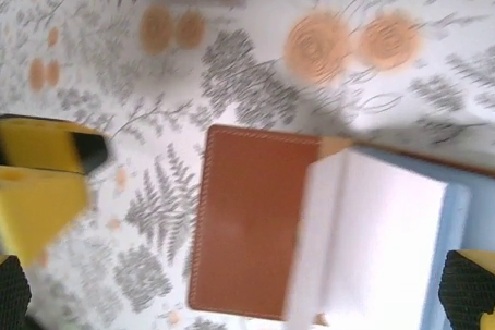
Operator: Is the gripper going to be short of the brown card holder at pixel [254, 168] even after moving 30 cm in the direction it points? (Y/N)
Robot: N
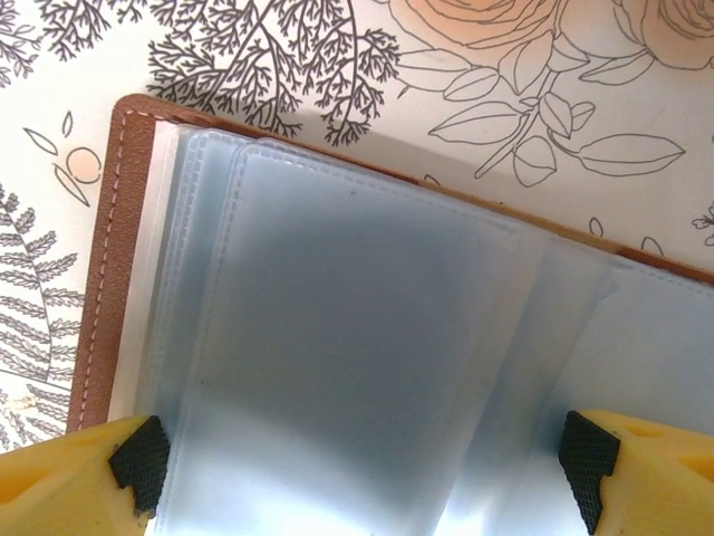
Operator: Is the gripper going to be short of the brown card holder at pixel [137, 114] even after moving 0.87 cm in the direction it points? (Y/N)
Robot: Y
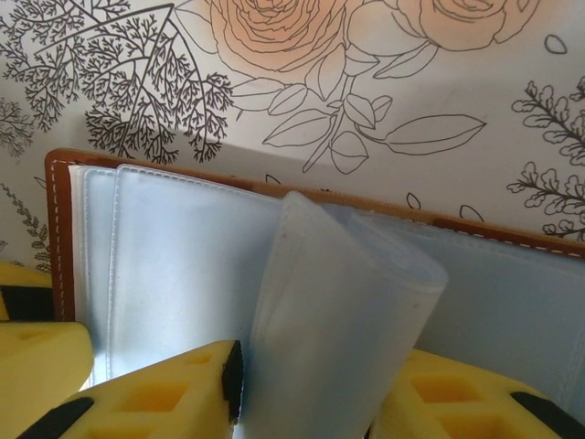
Operator: Is the gripper going to be short of the brown card holder at pixel [59, 159] even after moving 1 cm in the direction it points? (Y/N)
Robot: Y
